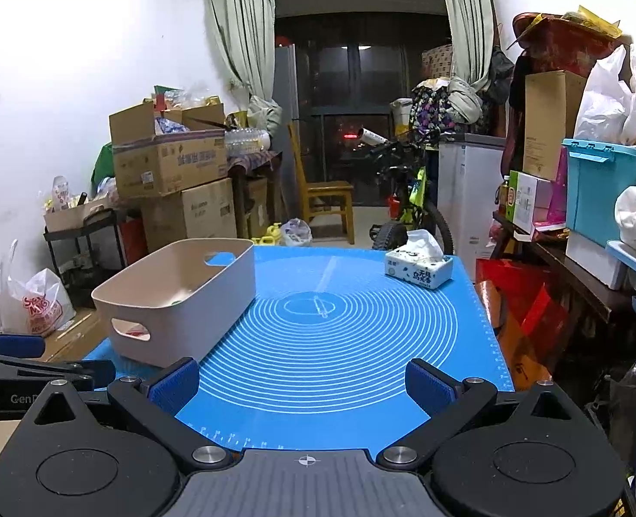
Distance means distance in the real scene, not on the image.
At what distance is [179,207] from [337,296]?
0.83 m

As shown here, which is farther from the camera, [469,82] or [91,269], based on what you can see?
[469,82]

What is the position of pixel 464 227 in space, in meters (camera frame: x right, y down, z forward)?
(0.783, -0.179, 1.609)

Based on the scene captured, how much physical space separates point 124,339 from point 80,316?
89.8cm

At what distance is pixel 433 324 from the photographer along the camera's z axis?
533 mm

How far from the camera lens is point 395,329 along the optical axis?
1.724 ft

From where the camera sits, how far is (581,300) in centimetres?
64.9

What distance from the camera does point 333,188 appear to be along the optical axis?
7.587ft

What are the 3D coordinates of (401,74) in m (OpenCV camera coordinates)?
(0.879, -1.953, 2.946)

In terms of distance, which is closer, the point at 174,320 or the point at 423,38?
the point at 174,320

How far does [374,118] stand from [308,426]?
3.38 meters

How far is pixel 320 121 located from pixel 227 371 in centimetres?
327.2

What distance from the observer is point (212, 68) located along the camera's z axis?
203.9cm

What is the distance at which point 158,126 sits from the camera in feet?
3.44

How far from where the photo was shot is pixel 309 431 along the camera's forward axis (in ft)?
1.08

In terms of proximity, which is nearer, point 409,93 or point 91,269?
point 91,269

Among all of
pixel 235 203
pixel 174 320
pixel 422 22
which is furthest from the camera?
pixel 422 22

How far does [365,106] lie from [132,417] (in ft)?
11.64

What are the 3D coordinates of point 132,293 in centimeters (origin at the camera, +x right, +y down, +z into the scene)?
(-34.4, 5.9, 52.7)

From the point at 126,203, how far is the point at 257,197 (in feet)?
2.79

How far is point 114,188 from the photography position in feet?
3.77

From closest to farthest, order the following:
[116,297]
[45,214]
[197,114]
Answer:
[116,297] → [45,214] → [197,114]

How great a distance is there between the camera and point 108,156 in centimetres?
127.8
